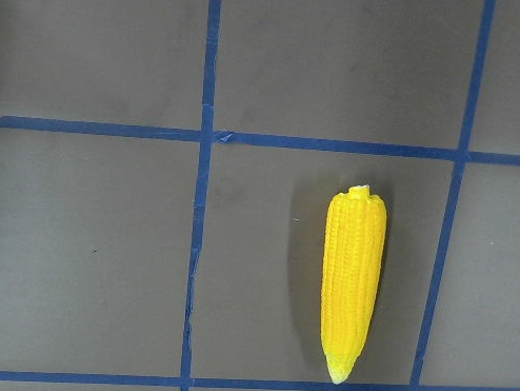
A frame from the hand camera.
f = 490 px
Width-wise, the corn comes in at 47 millimetres.
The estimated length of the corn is 186 millimetres.
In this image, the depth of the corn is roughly 414 millimetres.
